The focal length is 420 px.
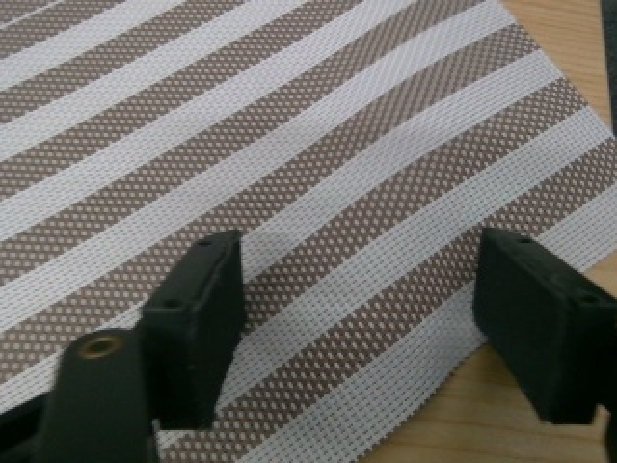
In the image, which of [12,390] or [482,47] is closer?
[12,390]

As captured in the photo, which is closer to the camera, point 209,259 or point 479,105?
point 209,259

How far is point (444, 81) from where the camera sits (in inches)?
4.93

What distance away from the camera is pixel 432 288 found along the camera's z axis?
0.108 meters

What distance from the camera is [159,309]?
2.44 inches

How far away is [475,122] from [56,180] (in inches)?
4.72

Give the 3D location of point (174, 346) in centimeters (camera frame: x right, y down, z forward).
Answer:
(-2.0, 1.7, 6.2)

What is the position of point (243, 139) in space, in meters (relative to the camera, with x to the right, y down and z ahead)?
(-0.018, -0.026, 0.121)

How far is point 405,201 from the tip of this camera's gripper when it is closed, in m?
0.020

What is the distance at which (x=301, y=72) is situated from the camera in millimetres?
127

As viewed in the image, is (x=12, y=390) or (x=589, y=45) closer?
(x=12, y=390)

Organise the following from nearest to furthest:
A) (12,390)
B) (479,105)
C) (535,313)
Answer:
(535,313) → (12,390) → (479,105)

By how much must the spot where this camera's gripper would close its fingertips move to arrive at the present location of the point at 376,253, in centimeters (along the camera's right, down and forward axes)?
(0.5, -0.1, -0.1)

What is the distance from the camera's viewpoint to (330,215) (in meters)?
0.114

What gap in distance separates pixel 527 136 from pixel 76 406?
0.409 feet

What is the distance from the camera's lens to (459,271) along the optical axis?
10.9 cm

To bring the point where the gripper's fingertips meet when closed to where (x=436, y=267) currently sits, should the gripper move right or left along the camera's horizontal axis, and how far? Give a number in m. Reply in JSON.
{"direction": "right", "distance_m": 0.020}

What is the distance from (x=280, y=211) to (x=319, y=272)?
20 millimetres

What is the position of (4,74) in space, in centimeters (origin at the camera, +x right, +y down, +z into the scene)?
(-9.0, -4.7, 12.8)

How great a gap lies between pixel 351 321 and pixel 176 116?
0.251 ft

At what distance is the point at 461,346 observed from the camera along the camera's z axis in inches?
4.07

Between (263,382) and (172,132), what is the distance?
2.89 inches

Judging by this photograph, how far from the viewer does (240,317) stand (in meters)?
0.087

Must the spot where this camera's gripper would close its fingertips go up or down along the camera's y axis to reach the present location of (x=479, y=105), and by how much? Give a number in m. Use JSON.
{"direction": "up", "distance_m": 0.044}

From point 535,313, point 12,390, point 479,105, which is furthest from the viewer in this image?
point 479,105

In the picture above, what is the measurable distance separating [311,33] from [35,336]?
0.114 metres

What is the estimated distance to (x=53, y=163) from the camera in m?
0.119
